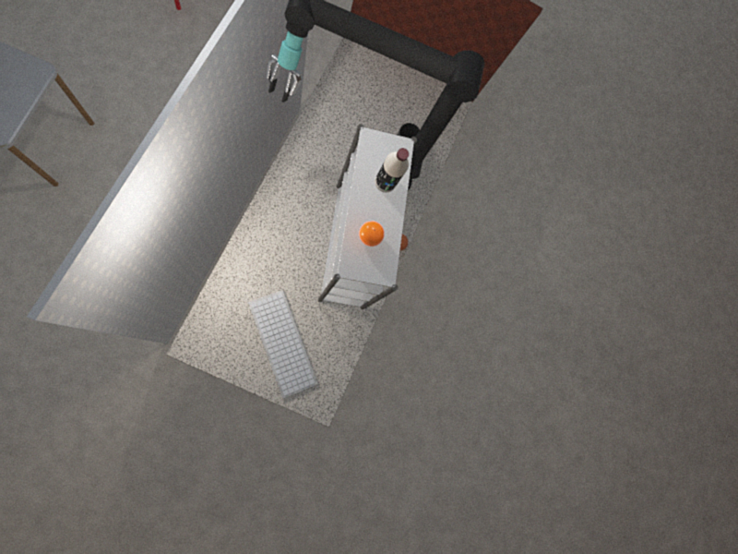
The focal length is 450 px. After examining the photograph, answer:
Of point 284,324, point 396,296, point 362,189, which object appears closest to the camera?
point 362,189

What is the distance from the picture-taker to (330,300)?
64.70 inches

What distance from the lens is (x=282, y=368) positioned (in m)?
1.55

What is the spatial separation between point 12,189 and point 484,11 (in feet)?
7.75

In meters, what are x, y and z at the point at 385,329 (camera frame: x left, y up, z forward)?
(-0.091, -0.294, 2.524)

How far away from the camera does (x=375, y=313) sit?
167.7 centimetres

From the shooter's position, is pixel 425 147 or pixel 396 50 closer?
pixel 396 50

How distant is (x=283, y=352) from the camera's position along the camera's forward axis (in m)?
1.57

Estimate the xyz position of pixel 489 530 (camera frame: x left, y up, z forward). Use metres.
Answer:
(-0.656, -1.379, 2.437)

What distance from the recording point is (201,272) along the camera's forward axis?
2252mm

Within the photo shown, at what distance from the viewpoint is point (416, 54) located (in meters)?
1.12

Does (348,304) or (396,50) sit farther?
(348,304)

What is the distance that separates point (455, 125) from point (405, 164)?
88.6 centimetres

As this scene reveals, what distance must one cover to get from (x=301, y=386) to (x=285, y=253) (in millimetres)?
481

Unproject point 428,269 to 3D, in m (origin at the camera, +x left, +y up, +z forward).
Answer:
(-0.352, 0.046, 2.645)

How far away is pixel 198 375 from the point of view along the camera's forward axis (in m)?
2.28

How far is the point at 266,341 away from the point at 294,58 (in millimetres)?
906

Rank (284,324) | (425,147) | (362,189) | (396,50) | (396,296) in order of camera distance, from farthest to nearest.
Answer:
(396,296) > (284,324) > (425,147) > (362,189) > (396,50)

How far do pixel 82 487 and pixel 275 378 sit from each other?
4.293 ft

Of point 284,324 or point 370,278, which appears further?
point 284,324

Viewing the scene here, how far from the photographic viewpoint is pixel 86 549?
2046 mm

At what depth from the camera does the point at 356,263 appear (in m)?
1.22

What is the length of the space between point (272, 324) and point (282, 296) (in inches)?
4.10
